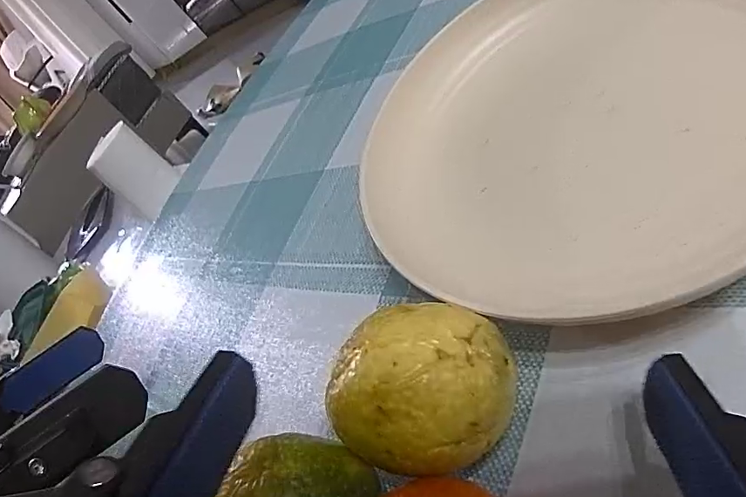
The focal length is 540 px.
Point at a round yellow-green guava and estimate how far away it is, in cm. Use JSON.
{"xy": [419, 388], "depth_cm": 13.8}
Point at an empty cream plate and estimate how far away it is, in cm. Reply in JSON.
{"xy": [615, 132], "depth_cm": 19.4}
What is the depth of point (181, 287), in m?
0.303
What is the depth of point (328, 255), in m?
0.245
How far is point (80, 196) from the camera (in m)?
1.012
